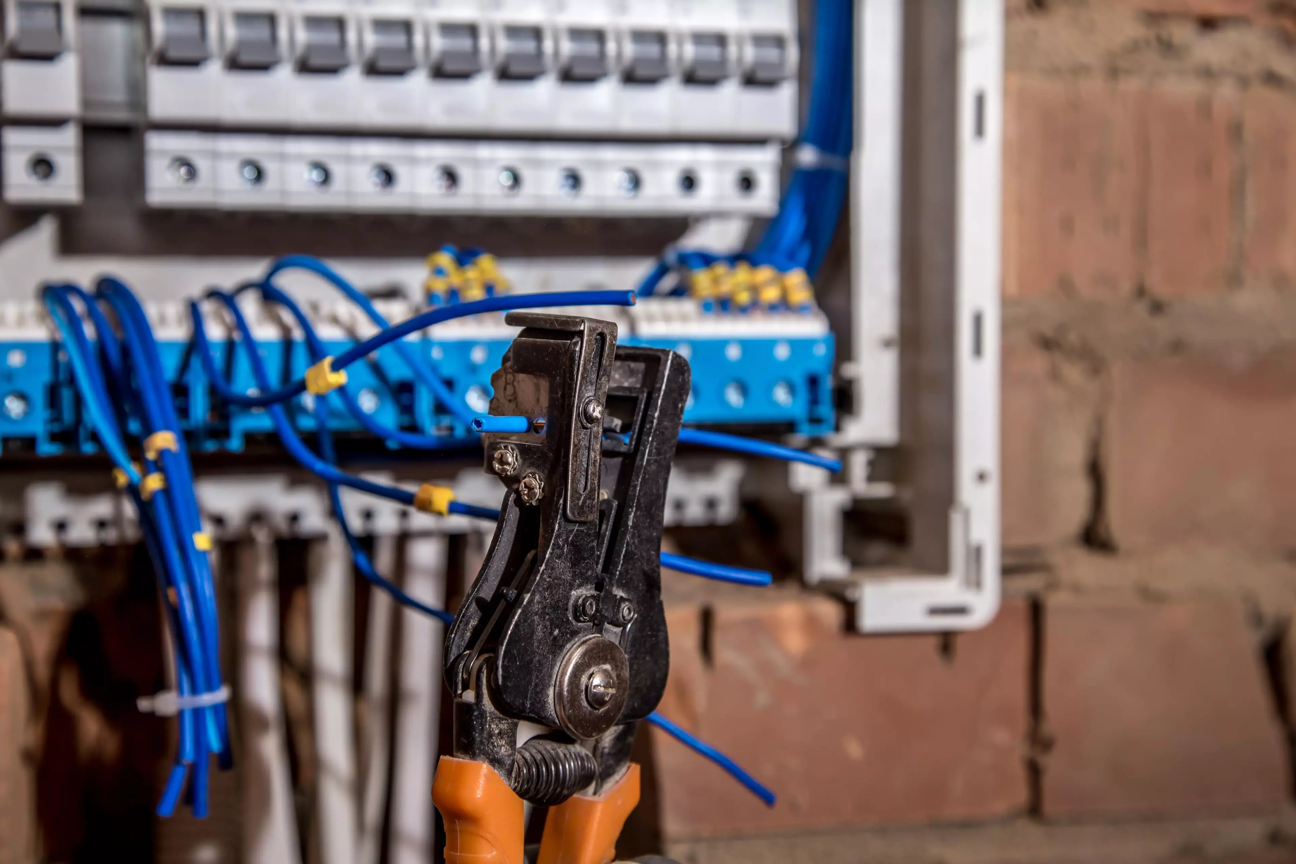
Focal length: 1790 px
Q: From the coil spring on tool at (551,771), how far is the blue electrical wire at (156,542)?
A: Close to 0.152 m.
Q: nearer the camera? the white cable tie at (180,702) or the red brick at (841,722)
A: Closer: the white cable tie
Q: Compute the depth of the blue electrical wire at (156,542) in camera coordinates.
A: 0.491 m, roughly.
